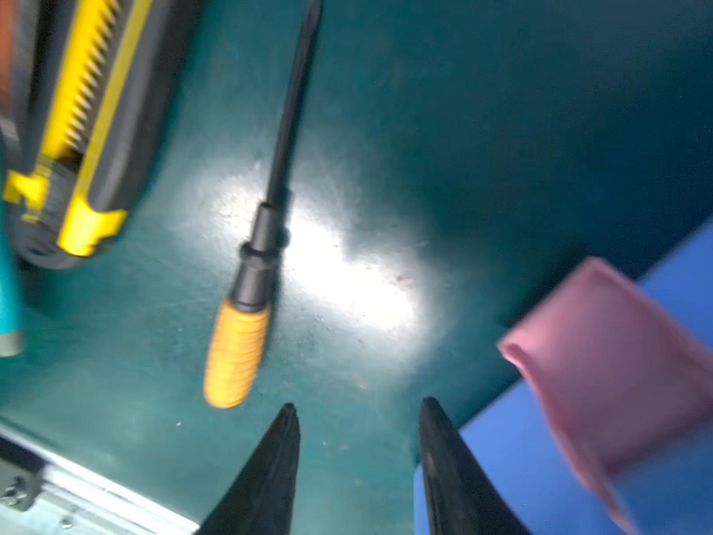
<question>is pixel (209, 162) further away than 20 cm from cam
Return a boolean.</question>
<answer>False</answer>
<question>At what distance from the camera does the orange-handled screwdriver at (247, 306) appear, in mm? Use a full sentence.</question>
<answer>The orange-handled screwdriver at (247, 306) lies at roughly 129 mm from the camera.</answer>
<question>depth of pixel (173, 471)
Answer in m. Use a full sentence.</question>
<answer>Measured from the camera, pixel (173, 471) is 0.213 m away.</answer>
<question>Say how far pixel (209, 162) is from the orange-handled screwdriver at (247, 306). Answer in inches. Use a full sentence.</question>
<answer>The vector from pixel (209, 162) to the orange-handled screwdriver at (247, 306) has a length of 2.2 in.</answer>
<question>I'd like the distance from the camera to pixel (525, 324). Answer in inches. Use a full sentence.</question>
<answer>The camera is separated from pixel (525, 324) by 4.9 in.</answer>
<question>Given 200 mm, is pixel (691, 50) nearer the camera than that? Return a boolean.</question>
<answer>True</answer>
